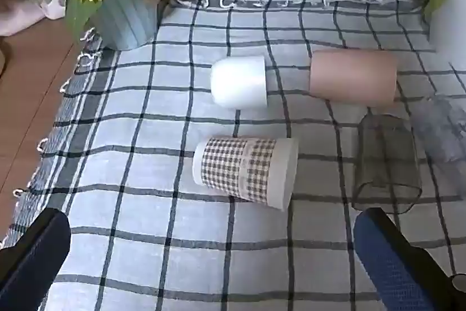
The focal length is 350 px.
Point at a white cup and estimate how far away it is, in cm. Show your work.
Location: (239, 83)
Endpoints: (210, 85), (266, 81)
Apparent size = √((266 − 210)² + (85 − 81)²) = 56 px
Real size ≈ 6.6 cm
Distance from the camera = focal length × real size ÷ apparent size = 350 × 6.6 ÷ 56 = 41.2 cm
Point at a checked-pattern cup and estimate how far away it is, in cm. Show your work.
Location: (246, 171)
Endpoints: (240, 198), (248, 136)
Apparent size = √((248 − 240)² + (198 − 136)²) = 63 px
Real size ≈ 5.9 cm
Distance from the camera = focal length × real size ÷ apparent size = 350 × 5.9 ÷ 63 = 32.8 cm
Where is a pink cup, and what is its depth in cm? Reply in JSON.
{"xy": [353, 77], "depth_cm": 38.9}
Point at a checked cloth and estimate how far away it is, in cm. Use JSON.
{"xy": [216, 283], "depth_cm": 29.4}
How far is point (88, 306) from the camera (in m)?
0.28
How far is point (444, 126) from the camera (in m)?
0.32
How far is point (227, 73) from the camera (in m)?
0.40
